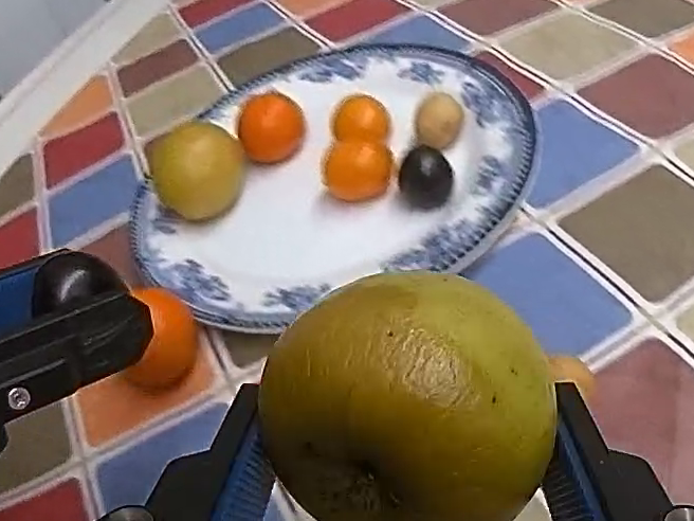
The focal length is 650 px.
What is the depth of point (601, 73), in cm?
36.5
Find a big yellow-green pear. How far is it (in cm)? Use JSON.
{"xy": [407, 410], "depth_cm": 8.5}
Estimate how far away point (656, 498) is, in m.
0.079
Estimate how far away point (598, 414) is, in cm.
21.8
